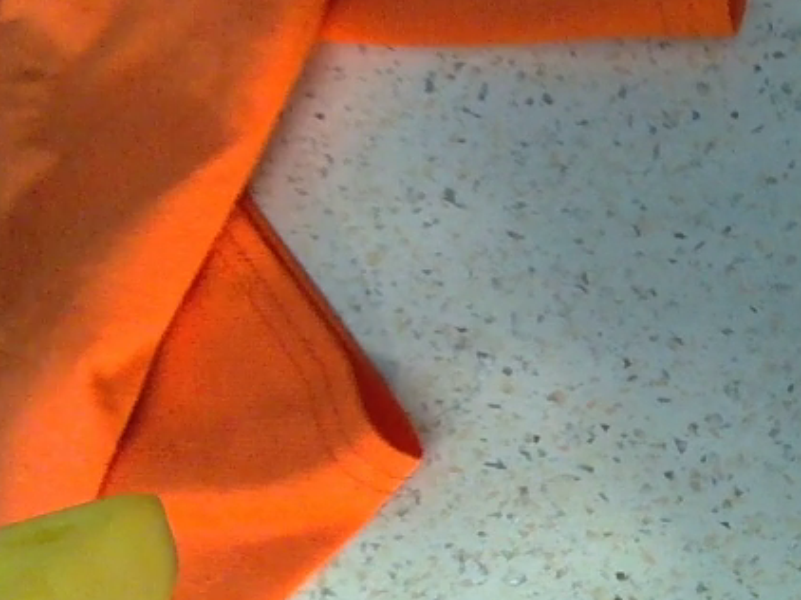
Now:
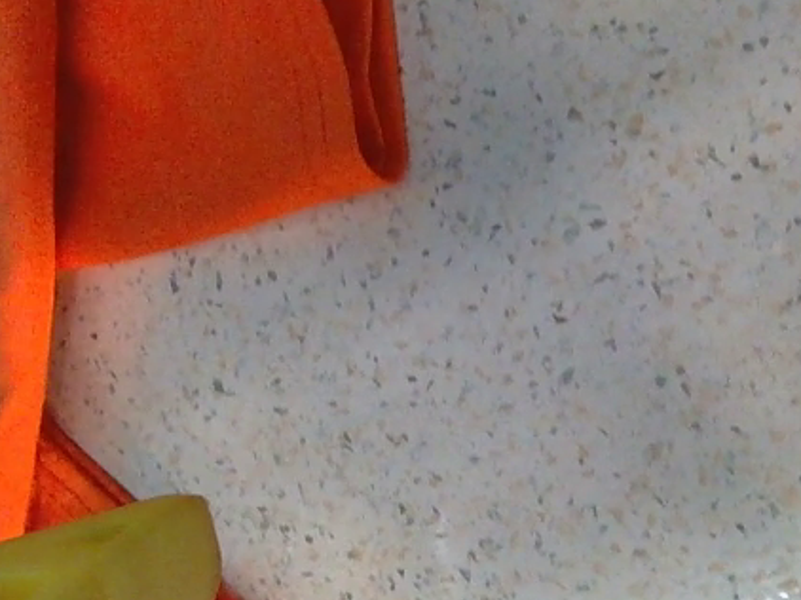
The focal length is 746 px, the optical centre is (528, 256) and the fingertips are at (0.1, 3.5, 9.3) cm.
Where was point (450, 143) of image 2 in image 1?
[795, 14]
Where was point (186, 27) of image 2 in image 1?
out of view
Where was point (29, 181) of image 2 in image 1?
out of view
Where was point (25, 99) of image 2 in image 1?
out of view
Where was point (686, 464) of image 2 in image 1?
out of view
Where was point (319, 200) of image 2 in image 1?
[631, 34]
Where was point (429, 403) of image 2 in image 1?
[692, 264]
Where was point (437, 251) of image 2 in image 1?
[748, 116]
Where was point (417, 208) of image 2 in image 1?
[738, 69]
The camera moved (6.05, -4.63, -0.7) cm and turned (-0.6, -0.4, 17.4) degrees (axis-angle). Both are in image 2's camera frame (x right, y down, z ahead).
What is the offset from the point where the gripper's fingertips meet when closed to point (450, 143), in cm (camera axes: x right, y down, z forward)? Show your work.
Same point in image 1: (795, 14)
Lens distortion: small
With the camera's turn undone = (795, 14) rotated by (0.6, 0.4, -17.4) degrees = (715, -65)
Shift in x = 715 - 450 = 265 px
Pixels from centre = 715 - 528 = 187 px
Depth = (focal length * move right - pixels from centre * move ahead) / shift = (746 * 6.05 - 187 * (-0.7)) / 265 = (4513.3 - (-130.9)) / 265 = 4644.2 / 265 = 17.5 cm
Right of the camera = (x - centre x) * depth / focal length = (450 - 528) * 17.5 / 746 = -1.8 cm
Down from the camera = (y - centre y) * depth / focal length = (143 - 256) * 17.5 / 746 = -2.7 cm
From the fingertips = (right, down, depth) - fingertips = (-1.8, -2.7, 17.5) - (0.1, 3.5, 9.3) = (-1.9, -6.2, 8.2) cm
Between the fingers? no
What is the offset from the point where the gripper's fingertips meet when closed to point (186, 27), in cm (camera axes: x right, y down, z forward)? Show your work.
Same point in image 1: out of view, so can't triangulate
Depth by eye: about 18.8 cm
Right of the camera = (x - centre x) * depth / focal length = (186 - 528) * 18.8 / 746 = -8.6 cm
Down from the camera = (y - centre y) * depth / focal length = (27 - 256) * 18.8 / 746 = -5.8 cm
From the fingertips = (right, down, depth) - fingertips = (-8.6, -5.8, 18.8) - (0.1, 3.5, 9.3) = (-8.7, -9.3, 9.5) cm
Between the fingers? no
